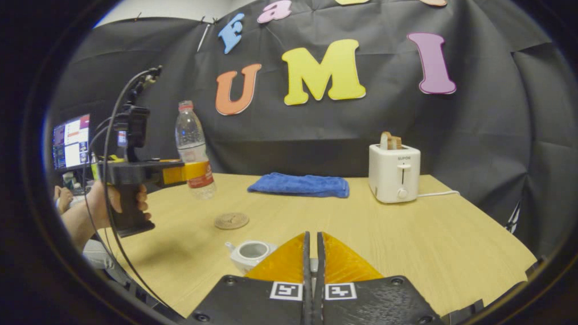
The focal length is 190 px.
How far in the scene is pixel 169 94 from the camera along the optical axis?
101.8 cm

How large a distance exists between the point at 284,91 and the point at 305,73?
0.454 ft

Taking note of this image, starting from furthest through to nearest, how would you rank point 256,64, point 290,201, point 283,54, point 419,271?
point 256,64
point 283,54
point 290,201
point 419,271

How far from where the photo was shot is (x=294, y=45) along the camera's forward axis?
0.71m

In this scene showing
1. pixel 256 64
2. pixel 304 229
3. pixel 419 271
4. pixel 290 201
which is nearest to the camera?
pixel 419 271

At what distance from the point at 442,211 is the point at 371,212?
196 millimetres

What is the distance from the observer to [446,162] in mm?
496

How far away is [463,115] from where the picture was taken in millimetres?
405

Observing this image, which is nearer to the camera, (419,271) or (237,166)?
(419,271)

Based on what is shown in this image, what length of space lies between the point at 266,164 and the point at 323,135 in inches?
12.66

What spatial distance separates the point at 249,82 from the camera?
2.860 feet

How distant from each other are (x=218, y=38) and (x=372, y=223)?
5.121 ft

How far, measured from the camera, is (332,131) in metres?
0.69

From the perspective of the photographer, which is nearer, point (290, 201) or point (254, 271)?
point (254, 271)

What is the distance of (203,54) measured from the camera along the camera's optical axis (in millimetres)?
1056

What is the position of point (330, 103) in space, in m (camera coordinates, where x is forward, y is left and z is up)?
(0.685, -0.163, 0.270)

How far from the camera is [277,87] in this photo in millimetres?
792

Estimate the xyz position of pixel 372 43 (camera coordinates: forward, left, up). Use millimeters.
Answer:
(526, -318, 554)

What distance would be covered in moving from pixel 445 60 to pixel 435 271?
0.75m

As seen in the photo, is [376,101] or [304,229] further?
[376,101]

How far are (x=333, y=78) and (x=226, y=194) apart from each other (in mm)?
671

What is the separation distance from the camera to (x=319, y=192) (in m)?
0.58

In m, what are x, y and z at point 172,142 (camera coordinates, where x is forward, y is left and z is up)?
(1.073, 0.831, 0.148)
